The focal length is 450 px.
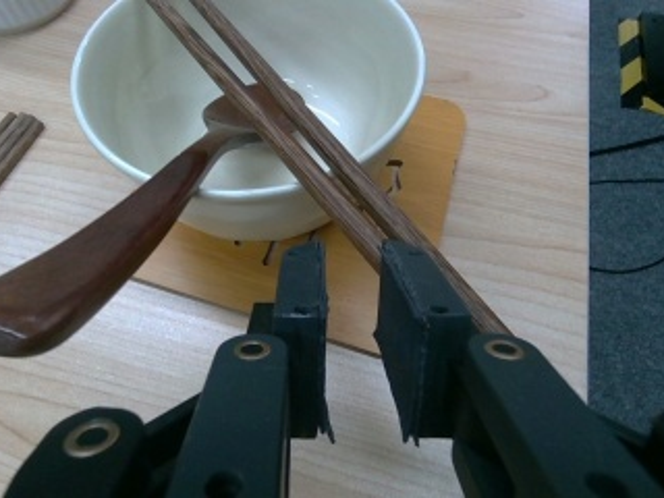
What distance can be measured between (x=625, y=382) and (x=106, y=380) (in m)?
0.870

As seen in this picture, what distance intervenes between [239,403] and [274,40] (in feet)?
0.616

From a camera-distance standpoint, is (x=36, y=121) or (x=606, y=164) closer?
(x=36, y=121)

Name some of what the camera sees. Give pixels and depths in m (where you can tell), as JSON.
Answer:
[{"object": "bowl", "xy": [131, 94], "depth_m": 0.175}, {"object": "spoon", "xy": [113, 243], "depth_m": 0.089}, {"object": "chopsticks", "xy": [306, 160]}]

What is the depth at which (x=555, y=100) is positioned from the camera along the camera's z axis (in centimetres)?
24.3

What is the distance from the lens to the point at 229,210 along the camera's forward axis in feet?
0.437

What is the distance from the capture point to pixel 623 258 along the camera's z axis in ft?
2.931

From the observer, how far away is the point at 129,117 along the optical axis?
172mm

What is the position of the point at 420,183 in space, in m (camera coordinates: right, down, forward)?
(0.041, -0.030, 0.212)

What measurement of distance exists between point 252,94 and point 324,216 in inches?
1.89

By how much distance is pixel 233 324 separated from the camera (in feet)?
0.589

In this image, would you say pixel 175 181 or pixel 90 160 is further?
pixel 90 160

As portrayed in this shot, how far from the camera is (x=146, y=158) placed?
0.572 feet

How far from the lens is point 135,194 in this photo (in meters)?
0.108

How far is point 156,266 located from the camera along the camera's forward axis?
18.8cm

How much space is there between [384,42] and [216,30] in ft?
0.211

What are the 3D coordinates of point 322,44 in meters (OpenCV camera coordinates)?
(-0.004, -0.092, 0.201)

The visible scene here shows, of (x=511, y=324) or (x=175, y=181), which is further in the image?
(x=511, y=324)
